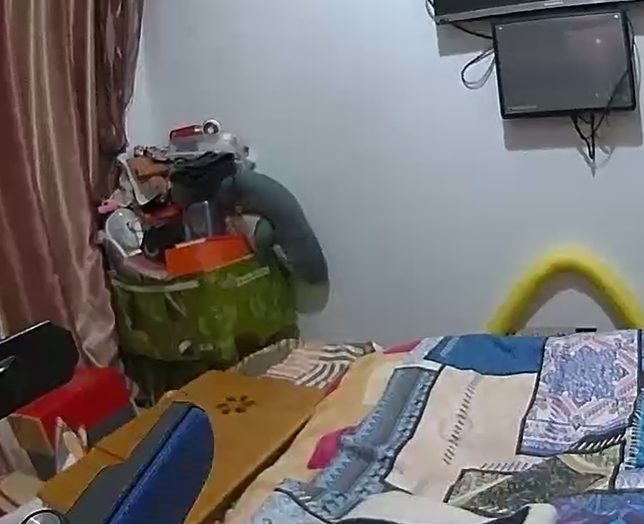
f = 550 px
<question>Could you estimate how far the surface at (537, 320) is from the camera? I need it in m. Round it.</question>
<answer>1.64 metres</answer>
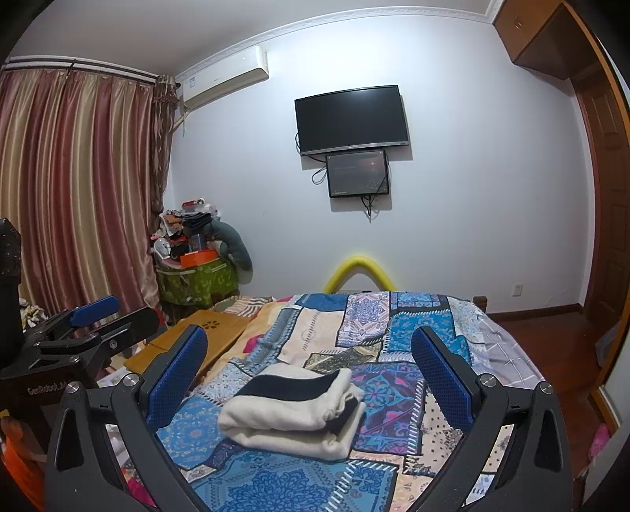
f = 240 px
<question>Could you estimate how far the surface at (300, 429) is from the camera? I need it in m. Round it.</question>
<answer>0.28 metres</answer>
